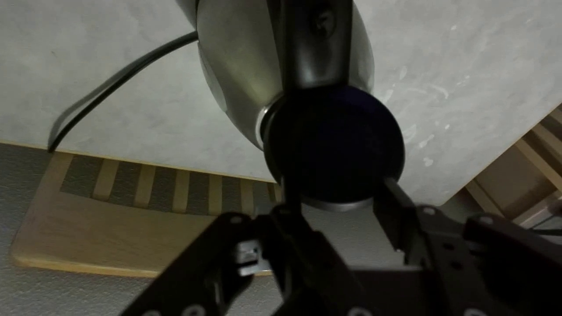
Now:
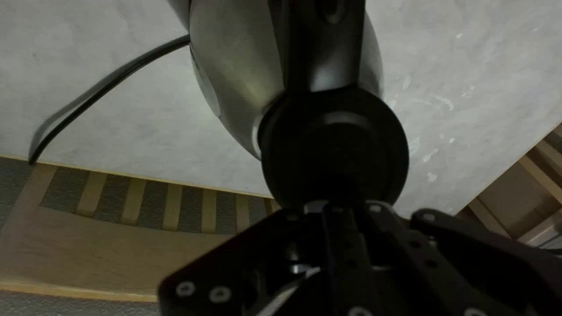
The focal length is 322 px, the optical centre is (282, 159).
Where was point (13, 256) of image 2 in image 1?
[39, 236]
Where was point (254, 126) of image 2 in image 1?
[257, 121]
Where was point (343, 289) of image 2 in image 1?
on the gripper
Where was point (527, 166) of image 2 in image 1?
[523, 150]
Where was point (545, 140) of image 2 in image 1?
[541, 124]
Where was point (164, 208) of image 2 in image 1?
[174, 193]
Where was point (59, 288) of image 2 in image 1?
[81, 265]
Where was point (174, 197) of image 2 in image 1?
[182, 182]
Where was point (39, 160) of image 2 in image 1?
[58, 149]
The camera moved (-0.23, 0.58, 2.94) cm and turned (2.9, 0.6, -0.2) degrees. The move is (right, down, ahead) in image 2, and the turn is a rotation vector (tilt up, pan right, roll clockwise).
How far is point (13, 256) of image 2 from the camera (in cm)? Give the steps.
Match in image 1: (39, 236)
Lens distortion: small
Without the rotation = (39, 236) rotated by (-2.9, -0.6, 0.2) degrees = (30, 253)
Disparity in x = 30 - 13 = 17 px
Pixels from centre = 30 - 282 = -252 px
Depth = (focal length × move right - pixels from centre × move ahead) / disparity = (322 × (-0.23) - (-252) × 2.94) / 17 = (-74.06 - (-740.88)) / 17 = 666.82 / 17 = 39.2 cm
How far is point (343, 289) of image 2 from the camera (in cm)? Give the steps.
Match in image 1: it moves with the camera, so can't triangulate
Depth ≈ 7.6 cm
